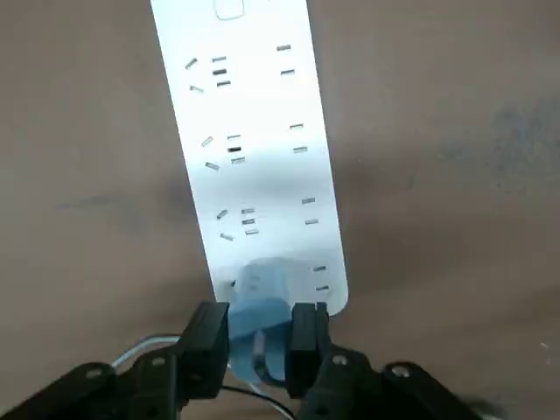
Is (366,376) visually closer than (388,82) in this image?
Yes

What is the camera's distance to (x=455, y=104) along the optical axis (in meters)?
0.209

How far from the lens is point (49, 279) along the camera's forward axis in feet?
0.737

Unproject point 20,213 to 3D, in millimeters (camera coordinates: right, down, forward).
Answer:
(-169, 0, 216)

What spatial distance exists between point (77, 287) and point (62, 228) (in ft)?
0.134

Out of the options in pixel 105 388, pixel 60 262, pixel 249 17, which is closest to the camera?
pixel 105 388

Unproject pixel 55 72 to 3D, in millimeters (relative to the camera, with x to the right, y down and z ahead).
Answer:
(-136, -85, 200)

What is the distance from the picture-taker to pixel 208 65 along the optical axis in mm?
181

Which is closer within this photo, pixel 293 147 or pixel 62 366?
pixel 293 147

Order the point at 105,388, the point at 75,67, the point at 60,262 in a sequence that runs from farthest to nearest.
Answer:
the point at 60,262, the point at 75,67, the point at 105,388

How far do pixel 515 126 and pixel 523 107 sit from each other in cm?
1.2

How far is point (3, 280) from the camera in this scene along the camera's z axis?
0.736 ft

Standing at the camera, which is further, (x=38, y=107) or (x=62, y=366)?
(x=62, y=366)

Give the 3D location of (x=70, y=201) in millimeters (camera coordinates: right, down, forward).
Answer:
(-136, -8, 215)

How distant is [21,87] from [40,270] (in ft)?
0.380

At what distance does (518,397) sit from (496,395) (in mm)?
17

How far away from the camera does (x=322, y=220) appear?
0.197 meters

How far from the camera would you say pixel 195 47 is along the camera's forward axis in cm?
17.9

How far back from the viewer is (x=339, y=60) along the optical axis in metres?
0.202

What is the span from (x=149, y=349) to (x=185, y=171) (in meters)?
0.128

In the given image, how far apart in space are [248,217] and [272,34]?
3.94 inches

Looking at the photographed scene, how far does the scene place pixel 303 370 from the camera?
0.368ft

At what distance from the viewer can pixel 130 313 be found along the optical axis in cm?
23.1
